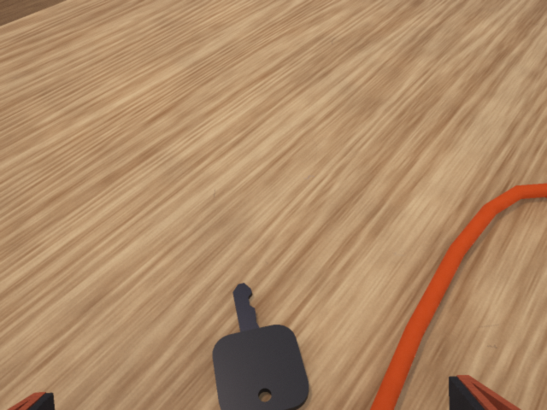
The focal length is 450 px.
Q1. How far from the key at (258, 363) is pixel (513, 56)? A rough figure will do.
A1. 243 millimetres

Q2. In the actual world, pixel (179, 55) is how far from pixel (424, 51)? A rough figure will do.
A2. 154 millimetres

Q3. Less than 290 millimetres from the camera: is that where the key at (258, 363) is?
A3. Yes

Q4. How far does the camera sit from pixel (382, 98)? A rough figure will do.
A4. 246 millimetres

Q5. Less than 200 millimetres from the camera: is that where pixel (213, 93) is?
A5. No

